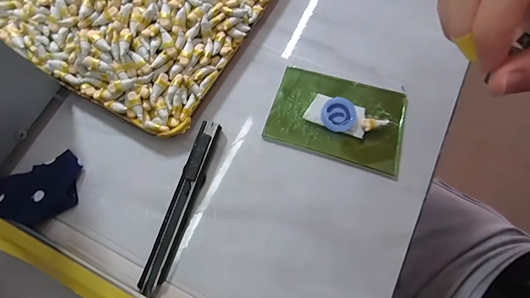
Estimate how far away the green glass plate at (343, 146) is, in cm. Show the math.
Opposite edges: (273, 100), (402, 140)
Real size ≈ 10.7 cm
Size in the image = √((402 − 273)² + (140 − 100)²) = 135 px
Focal length ≈ 310 px
Depth = focal length × real size / size in the image = 310 × 10.7 / 135 = 24.6 cm
